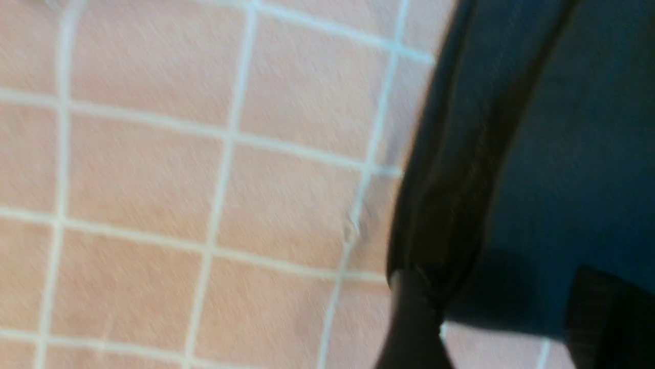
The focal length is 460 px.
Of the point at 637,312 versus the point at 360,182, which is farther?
the point at 360,182

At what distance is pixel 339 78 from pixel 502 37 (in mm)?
60

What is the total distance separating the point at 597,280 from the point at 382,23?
0.10 metres

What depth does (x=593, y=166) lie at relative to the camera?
17.5 centimetres

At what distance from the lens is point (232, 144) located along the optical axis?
0.15m

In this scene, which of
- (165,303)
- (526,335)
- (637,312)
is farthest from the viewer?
(526,335)

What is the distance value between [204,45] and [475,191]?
105 millimetres

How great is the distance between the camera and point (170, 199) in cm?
14.9

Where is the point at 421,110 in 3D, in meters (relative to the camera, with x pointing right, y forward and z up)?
(0.032, 0.160, 0.028)

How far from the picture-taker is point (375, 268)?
16.8 centimetres

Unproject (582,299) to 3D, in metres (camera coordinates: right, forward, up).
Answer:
(0.063, 0.116, -0.027)

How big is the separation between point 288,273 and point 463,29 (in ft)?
0.33

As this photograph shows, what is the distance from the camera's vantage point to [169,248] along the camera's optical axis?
153 mm

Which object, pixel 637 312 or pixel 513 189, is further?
pixel 513 189

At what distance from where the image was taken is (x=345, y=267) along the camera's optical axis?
165 millimetres

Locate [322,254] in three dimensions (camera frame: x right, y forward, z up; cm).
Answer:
(-0.3, 16.2, -2.3)

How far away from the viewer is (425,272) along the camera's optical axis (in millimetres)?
171

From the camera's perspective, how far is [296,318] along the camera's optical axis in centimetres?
16.5

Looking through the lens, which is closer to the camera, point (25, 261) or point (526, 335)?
point (25, 261)

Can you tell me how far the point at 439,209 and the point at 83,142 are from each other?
0.392ft

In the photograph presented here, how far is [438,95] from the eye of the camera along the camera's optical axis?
15.8cm

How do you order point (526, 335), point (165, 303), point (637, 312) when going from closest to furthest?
point (637, 312), point (165, 303), point (526, 335)

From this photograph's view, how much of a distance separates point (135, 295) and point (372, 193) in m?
0.09
